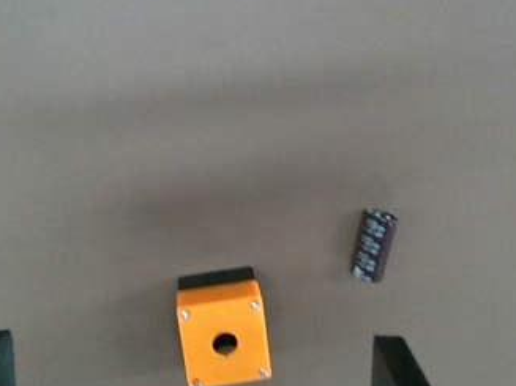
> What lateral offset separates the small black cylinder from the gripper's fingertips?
About 141 mm right.
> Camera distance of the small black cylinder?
About 555 mm from the camera.
